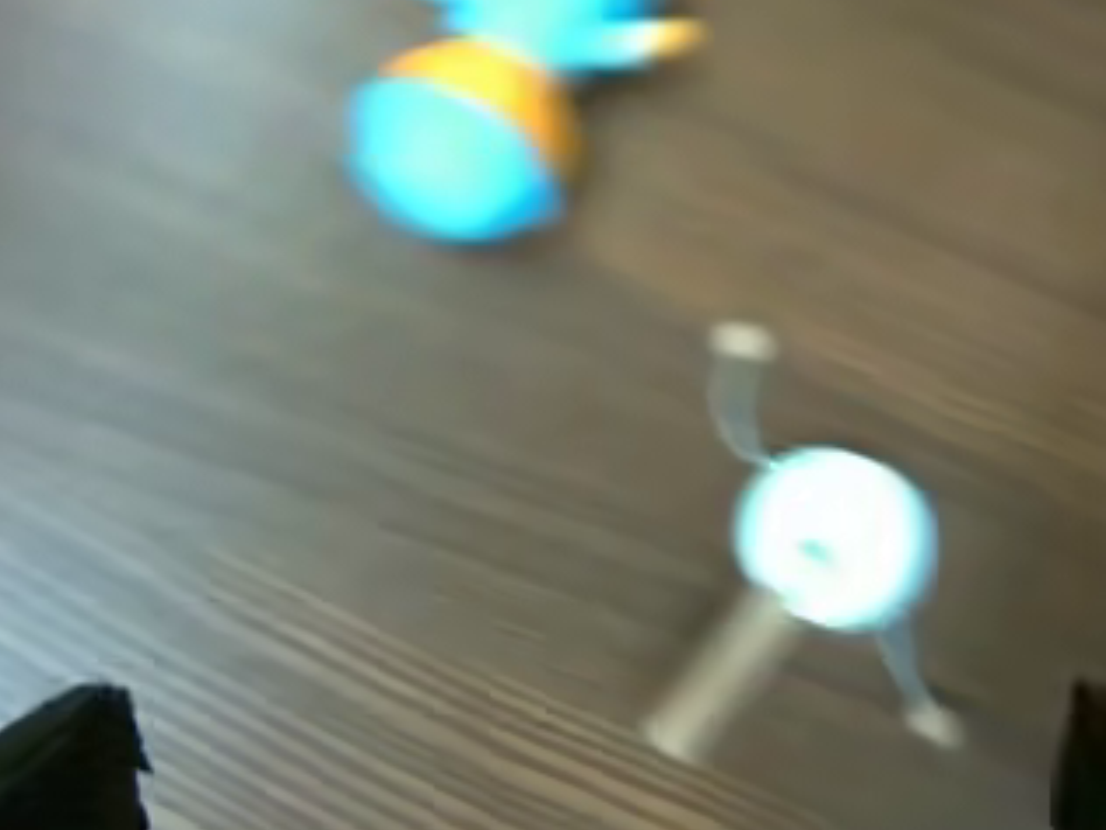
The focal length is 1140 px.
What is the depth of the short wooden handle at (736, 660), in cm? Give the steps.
Actual span ≈ 5.2 cm
Edge pixels: (663, 752), (779, 607)
Apparent span = √((779 - 663)² + (752 - 607)²) = 186 px
Depth = focal length · actual span / apparent span = 1140 · 5.2 / 186 = 31.9 cm
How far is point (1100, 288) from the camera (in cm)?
33.3
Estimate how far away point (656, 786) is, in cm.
33.9
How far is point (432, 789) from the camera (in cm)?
33.7
